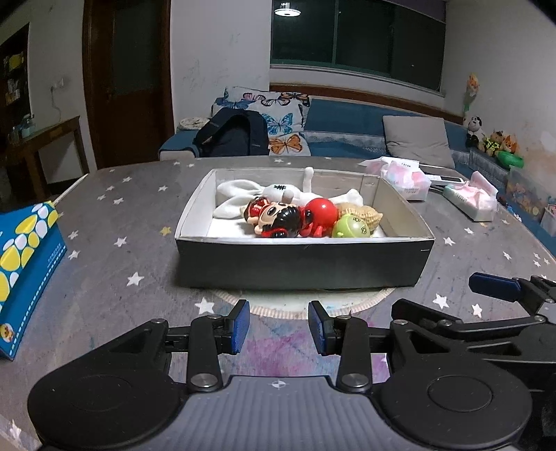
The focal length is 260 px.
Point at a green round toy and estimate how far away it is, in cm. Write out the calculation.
Position in the image: (350, 226)
Edge pixels: (334, 225), (366, 225)
Apparent size = 366 - 334 = 32 px
Real size ≈ 4.1 cm
Depth = focal length · real size / apparent size = 260 · 4.1 / 32 = 33.3 cm
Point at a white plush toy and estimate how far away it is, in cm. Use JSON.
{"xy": [238, 191], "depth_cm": 39.3}
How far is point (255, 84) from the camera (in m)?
1.75
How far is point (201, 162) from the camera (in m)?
0.62
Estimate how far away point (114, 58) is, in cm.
152.9
